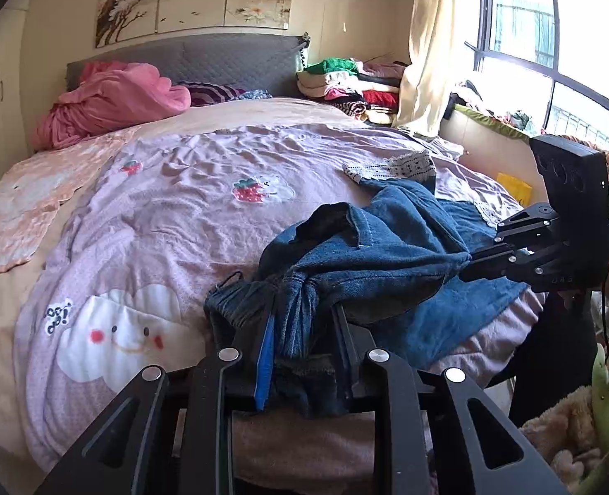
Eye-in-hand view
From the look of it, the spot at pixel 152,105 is 92.1 centimetres from the camera.
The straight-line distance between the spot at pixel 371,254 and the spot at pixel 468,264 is 11.3 centimetres.
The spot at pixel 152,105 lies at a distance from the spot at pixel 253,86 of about 110.6 centimetres.
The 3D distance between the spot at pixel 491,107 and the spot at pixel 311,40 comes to 179.7 centimetres.
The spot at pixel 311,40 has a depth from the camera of 183.7 centimetres.
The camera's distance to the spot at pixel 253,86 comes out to 176.6 centimetres.
